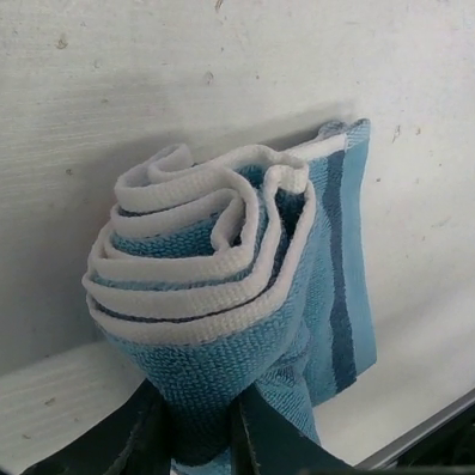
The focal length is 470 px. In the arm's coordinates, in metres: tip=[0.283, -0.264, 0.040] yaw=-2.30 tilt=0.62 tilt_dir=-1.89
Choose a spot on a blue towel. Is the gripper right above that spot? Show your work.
Blue towel: pixel (224, 280)
Spot straight below the gripper: (160, 317)
Error right in the picture ~ -0.009 m (as if seen from straight overhead; perspective puts the point's pixel right of the landing spot)
Error up in the picture ~ 0.049 m
Picture right, in the arm's axes = (cos(yaw), sin(yaw)) = (cos(-2.30), sin(-2.30)) = (-0.666, -0.746)
Picture up, in the arm's axes = (-sin(yaw), cos(yaw)) = (0.746, -0.666)
Move = error right * picture right + error up * picture up = -0.009 * (-0.666, -0.746) + 0.049 * (0.746, -0.666) = (0.043, -0.026) m
New position = tip + move = (0.283, -0.264) + (0.043, -0.026) = (0.326, -0.290) m
Distance to move = sqrt(0.043**2 + (-0.026)**2) = 0.050 m
Lined up (within 0.02 m)? 0.050 >= 0.02, so no
